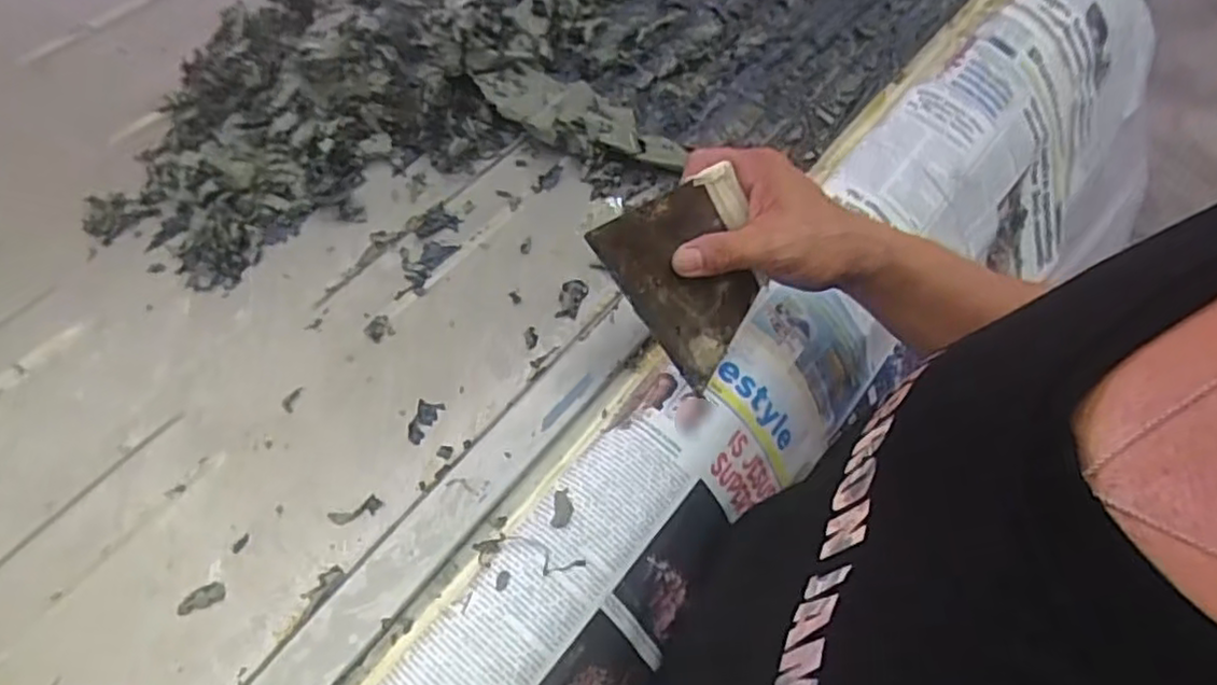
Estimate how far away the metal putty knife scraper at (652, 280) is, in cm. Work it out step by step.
Edges: (588, 231), (701, 394)
Physical size ≈ 12.3 cm
Size in the image = √((701 − 588)² + (394 − 231)²) = 198 px
Focal length ≈ 730 px
Depth = focal length × physical size ÷ size in the image = 730 × 12.3 ÷ 198 = 45.3 cm
